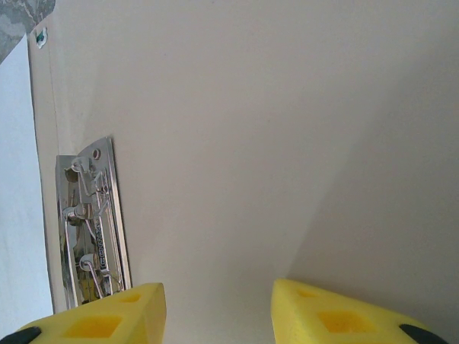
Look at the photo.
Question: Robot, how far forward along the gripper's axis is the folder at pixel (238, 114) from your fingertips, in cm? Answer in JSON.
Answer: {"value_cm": 3.7}

